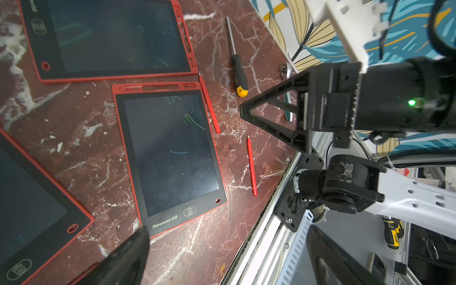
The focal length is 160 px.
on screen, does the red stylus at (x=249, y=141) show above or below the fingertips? Above
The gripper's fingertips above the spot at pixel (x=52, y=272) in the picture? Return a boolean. True
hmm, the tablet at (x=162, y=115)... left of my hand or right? left
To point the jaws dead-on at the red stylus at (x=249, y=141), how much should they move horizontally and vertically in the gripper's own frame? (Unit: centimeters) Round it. 5 right / 7 down
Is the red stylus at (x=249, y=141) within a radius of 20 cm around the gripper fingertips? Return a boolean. False
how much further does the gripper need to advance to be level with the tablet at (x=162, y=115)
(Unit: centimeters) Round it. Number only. 20
